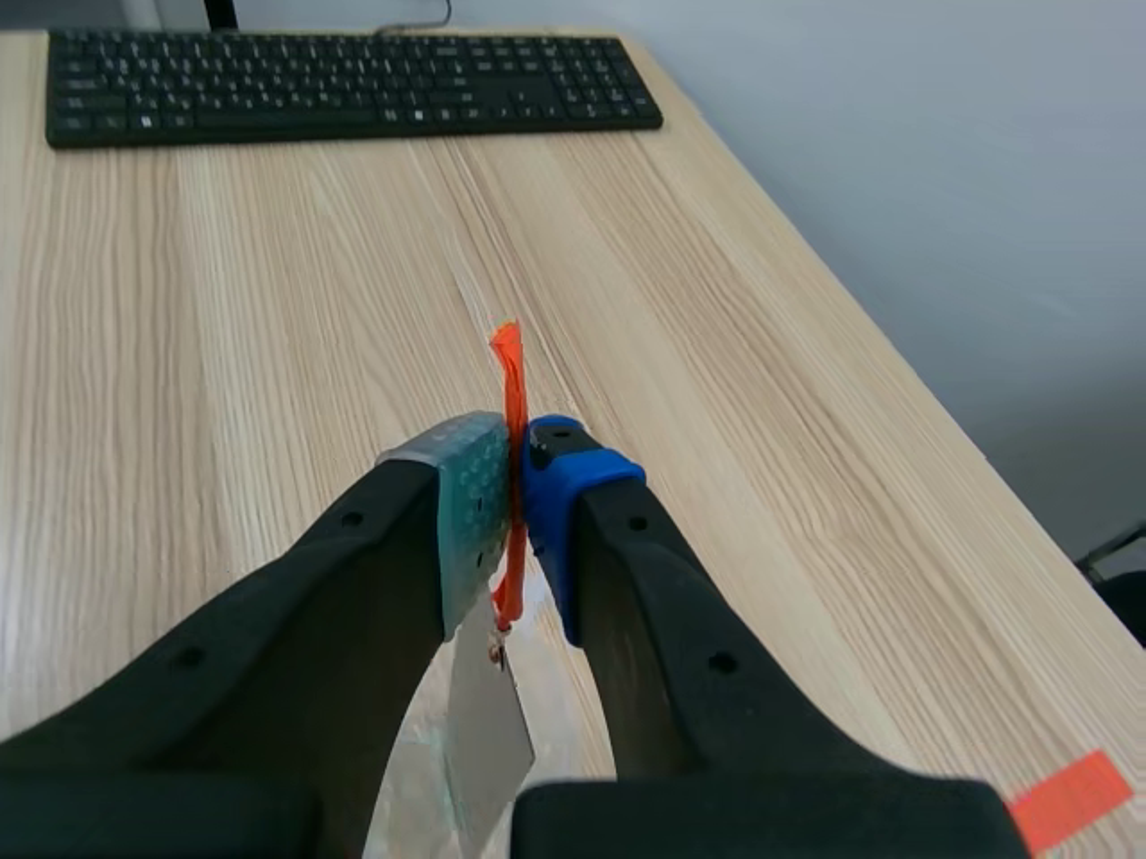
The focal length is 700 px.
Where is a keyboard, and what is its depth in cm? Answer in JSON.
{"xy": [339, 81], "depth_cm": 49.7}
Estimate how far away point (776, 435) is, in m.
0.393
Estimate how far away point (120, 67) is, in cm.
46.0
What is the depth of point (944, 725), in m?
0.308
